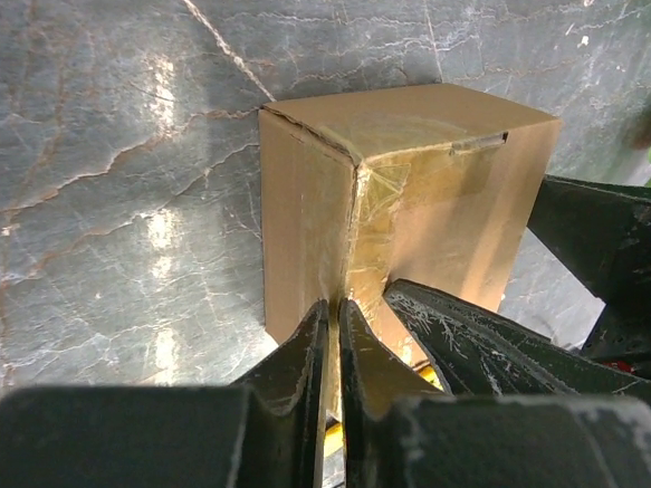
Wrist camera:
[request] Compare the express box located at (443, 209) with the point at (259, 271): which one is closer to the camera?
[reply] the express box located at (443, 209)
[request] Determine whether the point at (64, 219) is positioned at a distance of less than 3 inches from the camera. (Y/N)
[reply] N
[request] When you look at this picture and think about how far things are from the camera, which would you say is nearer, the point at (541, 332) or the point at (237, 116)?
[reply] the point at (237, 116)
[request] Depth to the point at (590, 104), please.
[reply] 12.1 inches
[request] Please verify whether the lens is less than 10 inches from the point at (175, 41). (Y/N)
[reply] Y
[request] Along the viewing direction, how far away is the point at (140, 258)?
[reply] 6.3 inches
[request] I need the actual distance from the express box located at (443, 209) to the point at (140, 258), not the on-screen one.
[reply] 4.4 inches
